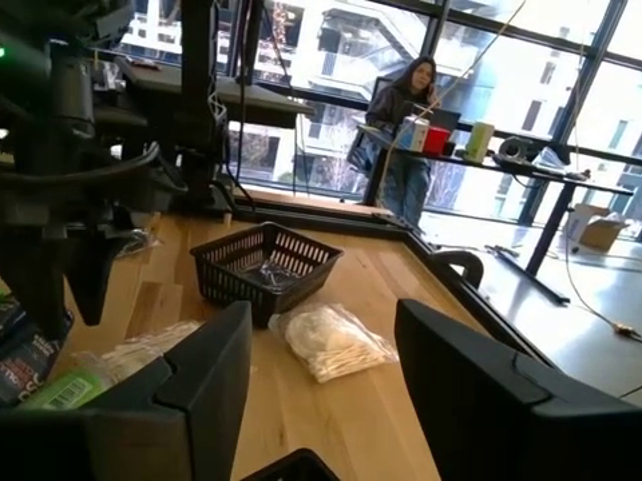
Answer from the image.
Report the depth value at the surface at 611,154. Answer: 4.01 meters.
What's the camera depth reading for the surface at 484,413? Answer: 0.07 meters.
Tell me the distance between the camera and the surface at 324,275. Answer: 0.51 meters.
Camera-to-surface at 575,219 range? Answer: 3.87 meters.
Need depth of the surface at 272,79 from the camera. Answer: 3.26 meters.
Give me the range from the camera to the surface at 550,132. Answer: 3.82 meters.
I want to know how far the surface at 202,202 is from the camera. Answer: 0.66 meters.
